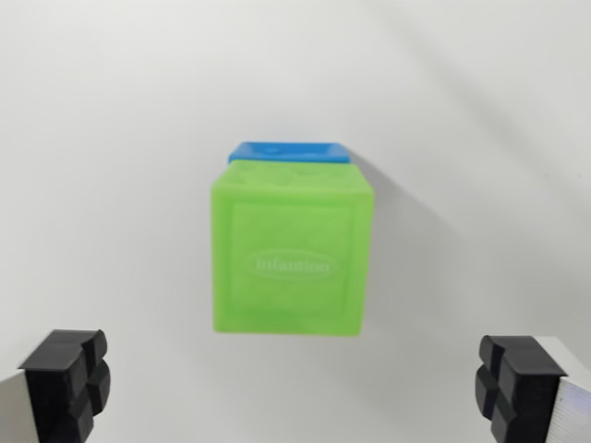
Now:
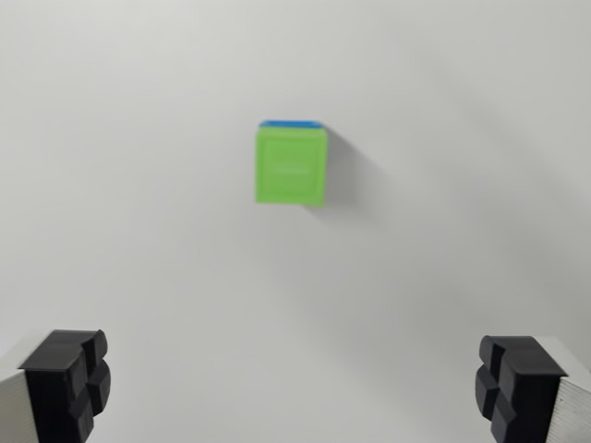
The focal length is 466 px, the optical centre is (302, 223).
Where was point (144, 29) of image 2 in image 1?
out of view
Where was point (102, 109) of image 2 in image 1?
out of view
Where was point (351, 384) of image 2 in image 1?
out of view
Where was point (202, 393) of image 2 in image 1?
out of view
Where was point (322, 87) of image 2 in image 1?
[345, 82]
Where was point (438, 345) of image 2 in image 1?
out of view
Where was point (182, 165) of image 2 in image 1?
[98, 224]
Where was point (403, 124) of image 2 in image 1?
[489, 145]
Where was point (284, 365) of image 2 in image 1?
out of view
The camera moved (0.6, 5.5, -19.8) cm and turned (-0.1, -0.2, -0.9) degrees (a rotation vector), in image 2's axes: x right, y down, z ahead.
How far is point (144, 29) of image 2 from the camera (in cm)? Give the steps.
Same point in image 1: out of view, so can't triangulate
Depth by eye ~ 42.6 cm
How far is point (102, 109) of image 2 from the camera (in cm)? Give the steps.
Same point in image 1: out of view, so can't triangulate
Depth by eye ~ 44.5 cm
